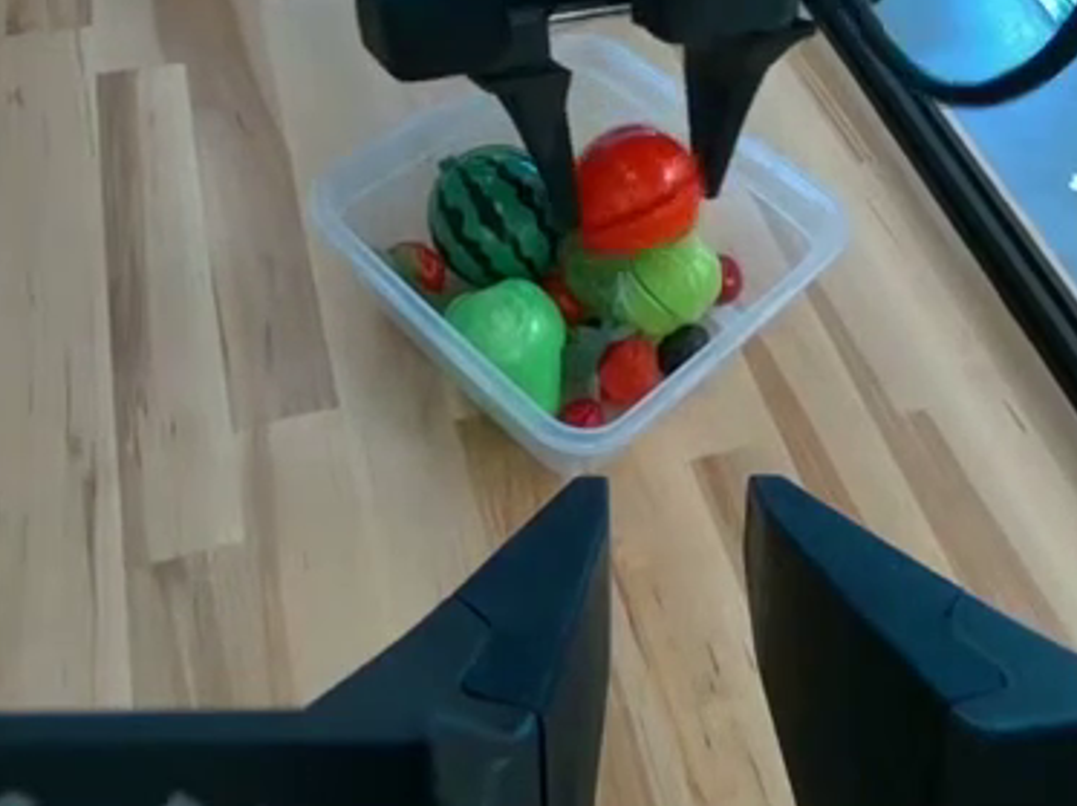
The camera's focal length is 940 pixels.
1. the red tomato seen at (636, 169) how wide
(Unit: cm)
5.1 cm
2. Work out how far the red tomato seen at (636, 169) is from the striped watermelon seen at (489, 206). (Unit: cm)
6.5 cm
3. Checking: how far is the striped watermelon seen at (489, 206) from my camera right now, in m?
0.393 m
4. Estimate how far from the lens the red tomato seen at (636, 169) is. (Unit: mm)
372 mm
